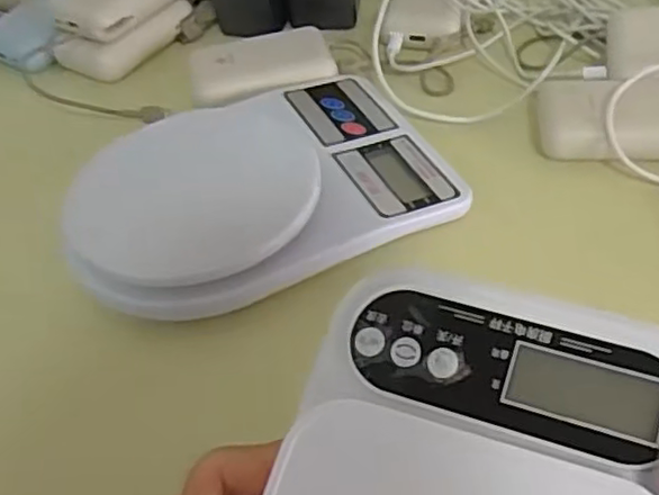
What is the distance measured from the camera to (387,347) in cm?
26.3

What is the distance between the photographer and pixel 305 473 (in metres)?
0.240

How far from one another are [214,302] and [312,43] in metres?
0.246

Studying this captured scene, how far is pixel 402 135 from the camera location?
0.468 m

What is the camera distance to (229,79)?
515 millimetres

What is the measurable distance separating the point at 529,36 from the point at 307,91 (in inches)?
7.44

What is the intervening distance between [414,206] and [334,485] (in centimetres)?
21.5

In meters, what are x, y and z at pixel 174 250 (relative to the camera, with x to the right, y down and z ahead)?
(-0.081, 0.002, 0.385)

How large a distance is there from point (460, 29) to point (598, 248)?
0.227 m

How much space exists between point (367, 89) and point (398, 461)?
328 millimetres

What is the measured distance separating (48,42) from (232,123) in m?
0.218

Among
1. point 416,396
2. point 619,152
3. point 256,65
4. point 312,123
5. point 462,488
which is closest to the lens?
point 462,488

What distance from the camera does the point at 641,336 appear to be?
242 millimetres

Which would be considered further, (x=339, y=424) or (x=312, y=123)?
(x=312, y=123)

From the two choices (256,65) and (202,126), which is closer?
(202,126)

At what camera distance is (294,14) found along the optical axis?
592 mm

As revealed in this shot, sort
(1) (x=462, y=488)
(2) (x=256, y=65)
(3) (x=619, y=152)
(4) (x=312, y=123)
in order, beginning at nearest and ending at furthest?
(1) (x=462, y=488) < (3) (x=619, y=152) < (4) (x=312, y=123) < (2) (x=256, y=65)

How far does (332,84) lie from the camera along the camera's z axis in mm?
513

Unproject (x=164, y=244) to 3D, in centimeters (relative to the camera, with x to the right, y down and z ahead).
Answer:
(-8.7, -0.1, 38.7)

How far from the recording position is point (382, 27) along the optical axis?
54.3 centimetres

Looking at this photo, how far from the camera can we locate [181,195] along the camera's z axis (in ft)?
1.349

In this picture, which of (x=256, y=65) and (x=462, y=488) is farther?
(x=256, y=65)

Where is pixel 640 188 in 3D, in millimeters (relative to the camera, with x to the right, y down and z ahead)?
(192, -36, 422)
